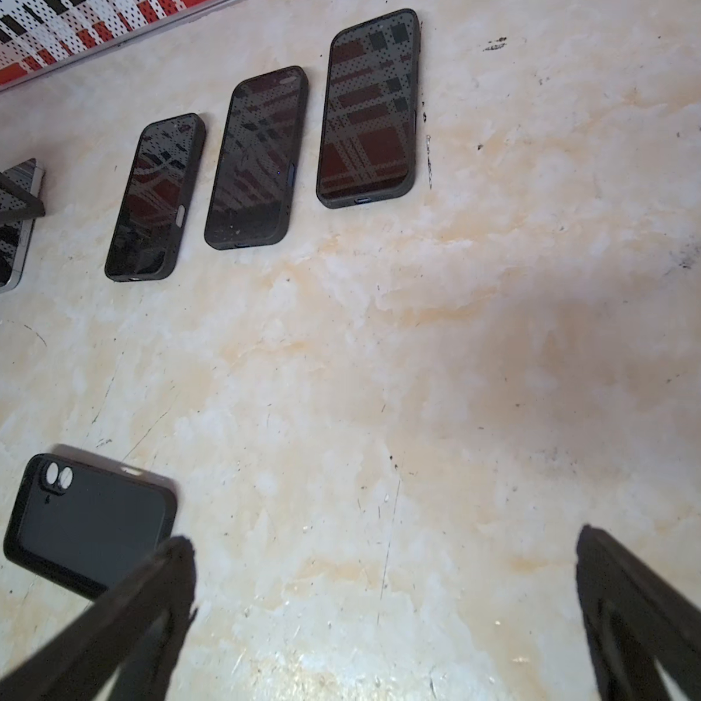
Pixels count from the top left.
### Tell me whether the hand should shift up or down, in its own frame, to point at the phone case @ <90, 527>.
down

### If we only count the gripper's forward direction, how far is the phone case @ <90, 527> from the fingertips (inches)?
5.4

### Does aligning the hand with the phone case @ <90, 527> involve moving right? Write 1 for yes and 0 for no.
0

